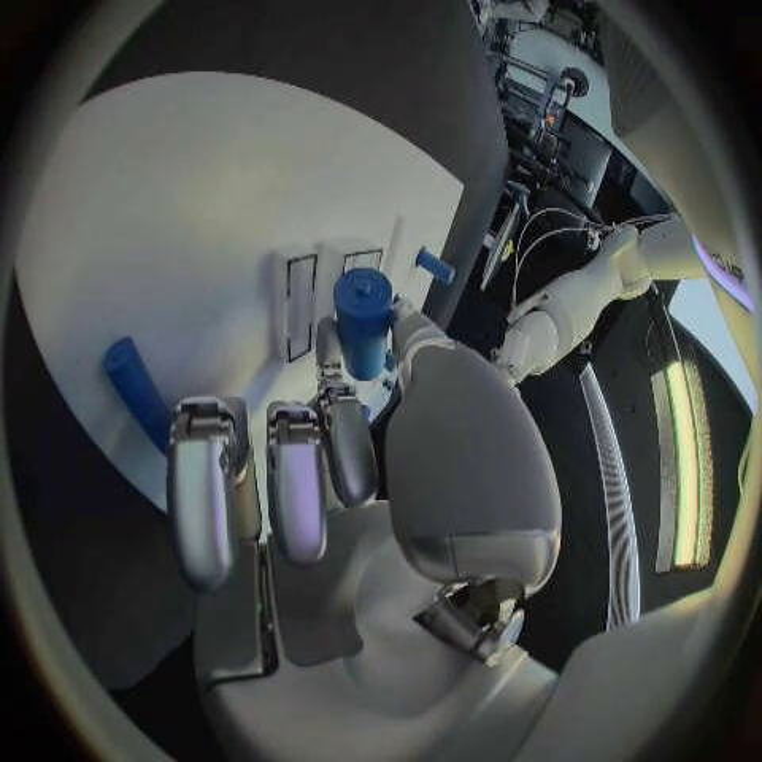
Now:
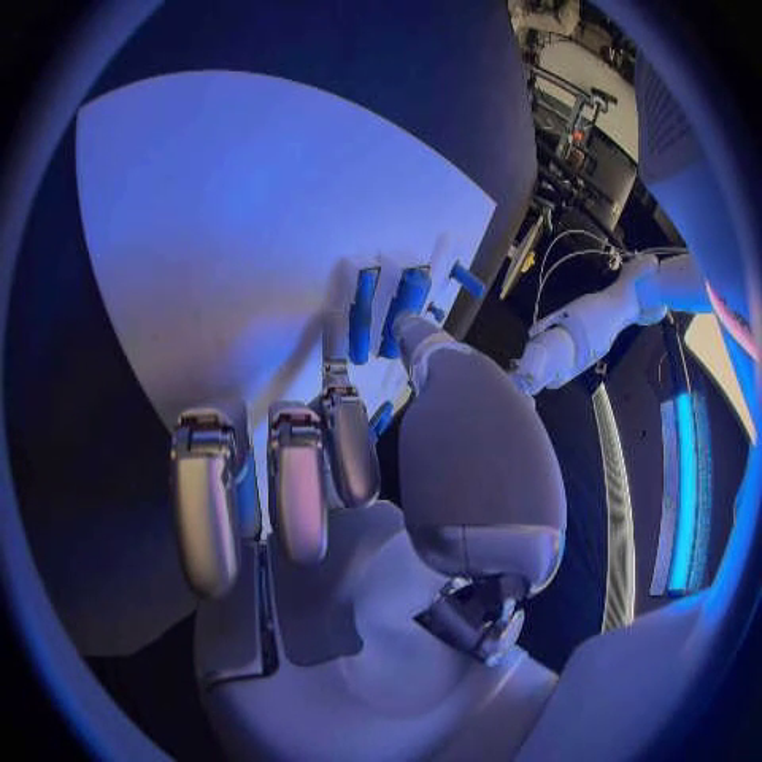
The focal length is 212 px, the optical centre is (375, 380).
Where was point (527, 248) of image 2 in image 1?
[505, 236]
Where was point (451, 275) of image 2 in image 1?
[418, 262]
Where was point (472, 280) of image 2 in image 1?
[443, 267]
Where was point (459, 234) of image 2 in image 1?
[423, 217]
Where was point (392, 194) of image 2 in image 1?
[330, 173]
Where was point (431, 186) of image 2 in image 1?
[379, 163]
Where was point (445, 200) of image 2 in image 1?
[400, 179]
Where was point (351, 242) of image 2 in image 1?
[284, 231]
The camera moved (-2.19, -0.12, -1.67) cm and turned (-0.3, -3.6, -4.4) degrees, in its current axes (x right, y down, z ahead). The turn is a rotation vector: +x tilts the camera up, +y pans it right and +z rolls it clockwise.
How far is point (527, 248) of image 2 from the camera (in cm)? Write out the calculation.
Match in image 1: (505, 236)
Lens distortion: too large to triangulate
Depth by eye ≈ 116.3 cm
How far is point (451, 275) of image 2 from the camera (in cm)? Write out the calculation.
Match in image 1: (418, 262)
Lens distortion: too large to triangulate
Depth by eye ≈ 23.6 cm
